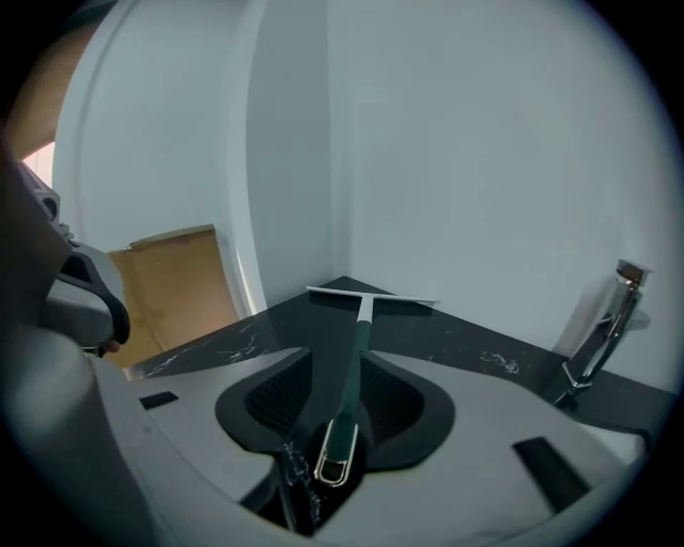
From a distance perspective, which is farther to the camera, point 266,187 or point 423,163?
point 266,187

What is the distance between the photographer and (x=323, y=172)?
0.327m

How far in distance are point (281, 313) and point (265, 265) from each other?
0.361 feet

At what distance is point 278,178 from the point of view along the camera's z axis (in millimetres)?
272

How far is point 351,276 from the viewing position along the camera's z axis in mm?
388

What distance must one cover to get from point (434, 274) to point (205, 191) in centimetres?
72.9

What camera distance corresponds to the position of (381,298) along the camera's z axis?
29.4cm

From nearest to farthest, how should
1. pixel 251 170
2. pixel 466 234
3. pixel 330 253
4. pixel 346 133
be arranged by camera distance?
pixel 466 234 < pixel 251 170 < pixel 346 133 < pixel 330 253

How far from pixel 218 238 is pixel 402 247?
0.600 metres

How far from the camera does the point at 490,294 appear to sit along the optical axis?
194 mm

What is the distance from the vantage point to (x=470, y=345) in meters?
0.179

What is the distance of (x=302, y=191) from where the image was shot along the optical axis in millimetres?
313

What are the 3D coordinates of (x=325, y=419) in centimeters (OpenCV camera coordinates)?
(-1.8, 14.6, 12.7)

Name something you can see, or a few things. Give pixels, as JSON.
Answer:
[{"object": "chrome tap", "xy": [604, 332]}]

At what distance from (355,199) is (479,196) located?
225 mm

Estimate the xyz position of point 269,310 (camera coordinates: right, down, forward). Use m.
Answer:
(-0.129, 0.067, 0.267)

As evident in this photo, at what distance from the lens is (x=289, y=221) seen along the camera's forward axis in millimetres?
315
